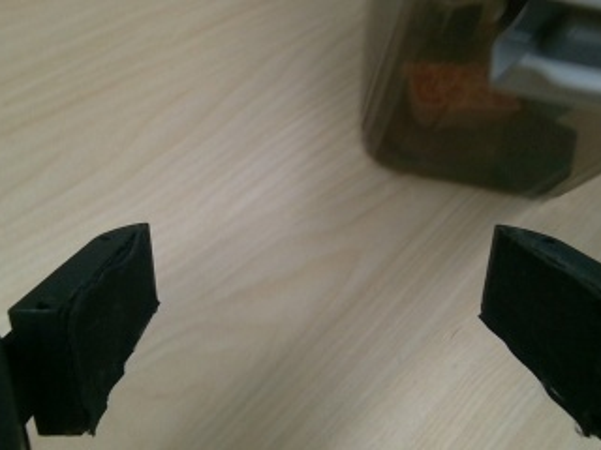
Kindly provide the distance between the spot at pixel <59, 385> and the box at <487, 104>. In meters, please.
0.175
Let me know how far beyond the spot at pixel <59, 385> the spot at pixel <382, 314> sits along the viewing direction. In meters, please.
0.131
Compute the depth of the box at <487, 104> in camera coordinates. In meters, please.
0.170
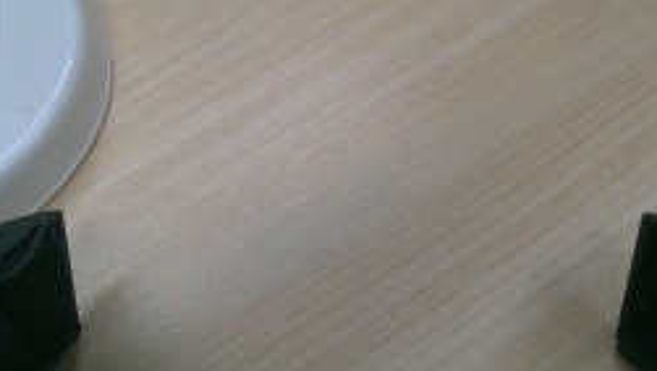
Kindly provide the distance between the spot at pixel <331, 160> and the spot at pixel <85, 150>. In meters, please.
0.049
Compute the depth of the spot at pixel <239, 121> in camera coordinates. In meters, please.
0.117
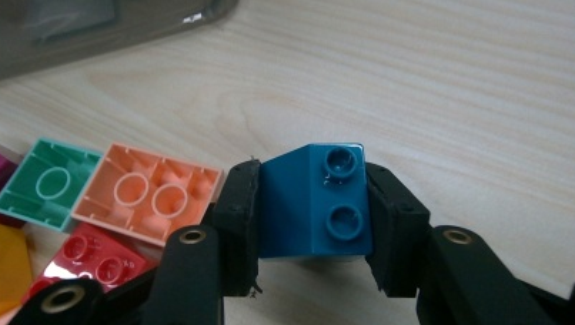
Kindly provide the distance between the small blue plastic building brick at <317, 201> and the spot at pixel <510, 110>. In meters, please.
0.124
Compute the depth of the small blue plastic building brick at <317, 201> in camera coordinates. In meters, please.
0.081
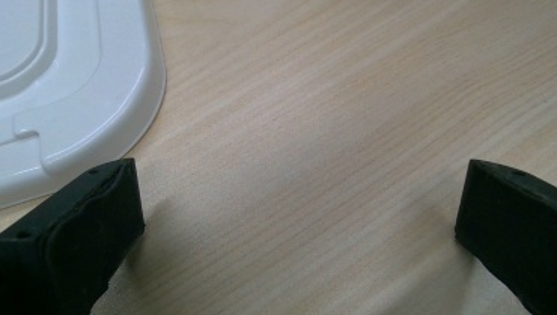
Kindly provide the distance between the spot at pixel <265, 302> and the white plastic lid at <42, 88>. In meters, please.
0.102
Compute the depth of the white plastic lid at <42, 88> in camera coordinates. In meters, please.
0.109
